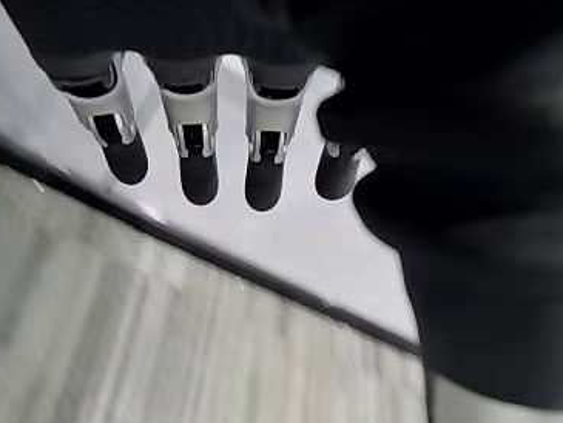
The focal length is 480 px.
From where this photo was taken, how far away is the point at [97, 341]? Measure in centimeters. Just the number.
63.9
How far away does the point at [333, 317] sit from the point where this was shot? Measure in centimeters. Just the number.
96.8
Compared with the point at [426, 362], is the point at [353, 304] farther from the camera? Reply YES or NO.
YES
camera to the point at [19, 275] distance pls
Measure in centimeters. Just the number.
61.4
